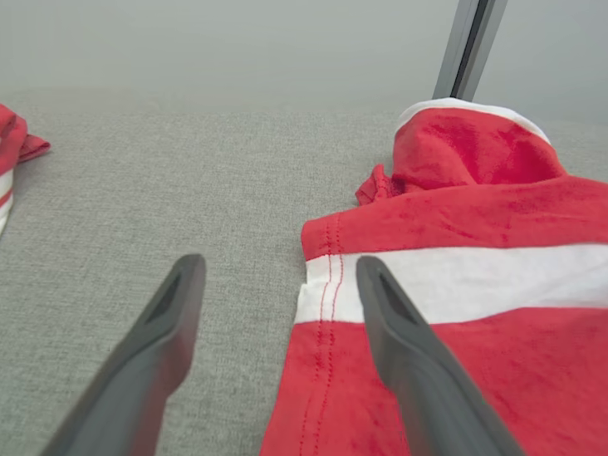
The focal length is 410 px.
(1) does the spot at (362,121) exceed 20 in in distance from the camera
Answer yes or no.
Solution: No
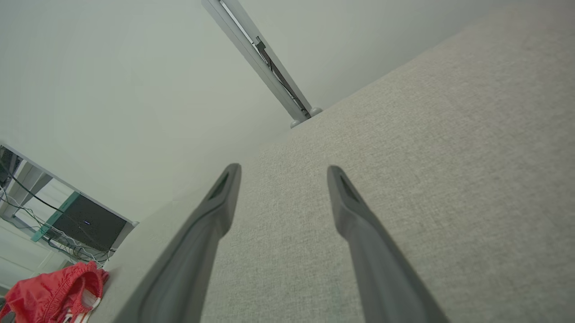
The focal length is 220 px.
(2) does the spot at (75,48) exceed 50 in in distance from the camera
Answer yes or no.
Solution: No
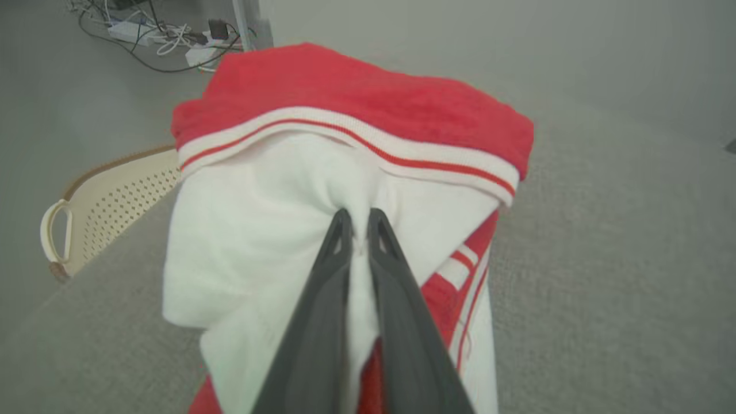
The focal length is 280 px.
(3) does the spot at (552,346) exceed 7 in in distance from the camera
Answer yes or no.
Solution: No
